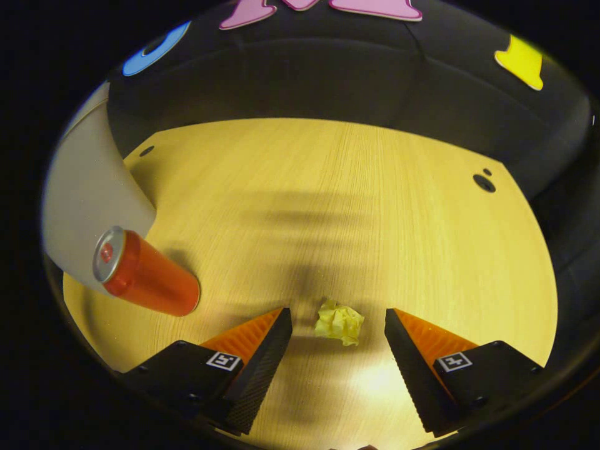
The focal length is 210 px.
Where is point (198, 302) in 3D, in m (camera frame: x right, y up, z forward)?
(-0.106, -0.086, 0.171)

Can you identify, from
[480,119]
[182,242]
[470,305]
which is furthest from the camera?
[480,119]

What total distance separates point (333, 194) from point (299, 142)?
15.1 centimetres

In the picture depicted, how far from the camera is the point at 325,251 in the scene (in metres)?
0.200

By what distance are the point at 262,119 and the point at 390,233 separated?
43.5 centimetres

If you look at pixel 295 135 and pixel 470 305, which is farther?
pixel 295 135

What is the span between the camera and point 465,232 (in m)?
0.193

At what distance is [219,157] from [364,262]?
32.4cm

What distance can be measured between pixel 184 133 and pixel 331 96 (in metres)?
0.421

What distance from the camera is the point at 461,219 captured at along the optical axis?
206 mm

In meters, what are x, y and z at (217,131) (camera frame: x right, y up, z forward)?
(-0.212, 0.258, 0.418)

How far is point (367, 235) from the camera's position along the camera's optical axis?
206 mm

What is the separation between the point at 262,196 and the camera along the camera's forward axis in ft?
0.842

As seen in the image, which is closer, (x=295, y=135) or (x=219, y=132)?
(x=295, y=135)

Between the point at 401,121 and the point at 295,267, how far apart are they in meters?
0.454

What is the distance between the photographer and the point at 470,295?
0.144m

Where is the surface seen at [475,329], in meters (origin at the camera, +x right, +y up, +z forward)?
(0.174, -0.124, 0.118)

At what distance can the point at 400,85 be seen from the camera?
282 millimetres

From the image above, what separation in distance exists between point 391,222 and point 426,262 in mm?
67

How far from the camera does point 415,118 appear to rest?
1.164 ft

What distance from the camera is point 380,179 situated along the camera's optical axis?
0.845 ft

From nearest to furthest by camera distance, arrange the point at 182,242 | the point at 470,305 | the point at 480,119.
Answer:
the point at 470,305, the point at 182,242, the point at 480,119

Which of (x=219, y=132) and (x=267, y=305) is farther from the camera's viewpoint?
(x=219, y=132)
